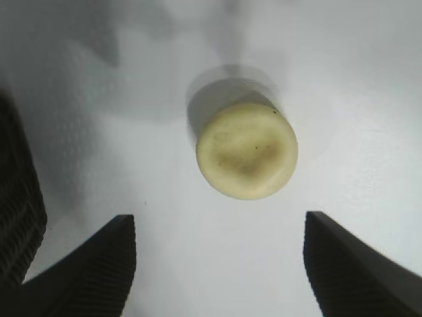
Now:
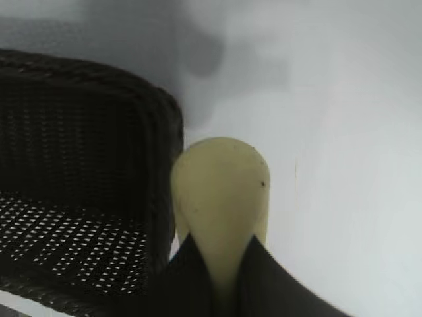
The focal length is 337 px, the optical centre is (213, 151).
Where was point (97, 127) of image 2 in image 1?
out of view
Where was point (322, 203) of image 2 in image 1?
[197, 186]
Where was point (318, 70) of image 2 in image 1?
[154, 28]
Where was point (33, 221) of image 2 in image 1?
out of view
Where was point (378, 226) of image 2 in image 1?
[261, 201]
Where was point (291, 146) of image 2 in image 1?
[147, 126]
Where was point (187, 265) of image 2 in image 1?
on the gripper
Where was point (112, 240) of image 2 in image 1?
out of view
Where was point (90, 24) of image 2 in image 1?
out of view
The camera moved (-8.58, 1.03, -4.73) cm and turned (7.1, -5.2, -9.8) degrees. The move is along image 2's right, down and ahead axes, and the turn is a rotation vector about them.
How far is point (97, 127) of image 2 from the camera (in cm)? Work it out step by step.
Match in image 1: out of view, so can't triangulate
Estimated depth ~ 31.4 cm
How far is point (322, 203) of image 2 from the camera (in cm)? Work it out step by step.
Match in image 1: (197, 186)
Lens distortion: small
Without the rotation = (197, 186) rotated by (-7.1, 5.2, 9.8) degrees = (218, 228)
Disparity in x = 218 - 322 = -104 px
Pixels from centre = 218 - 213 = 5 px
Depth = (focal length * move right - pixels from centre * move ahead) / disparity = (337 * (-8.58) - 5 * (-4.73)) / (-104) = (-2891.46 - (-23.65)) / (-104) = -2867.81 / (-104) = 27.6 cm
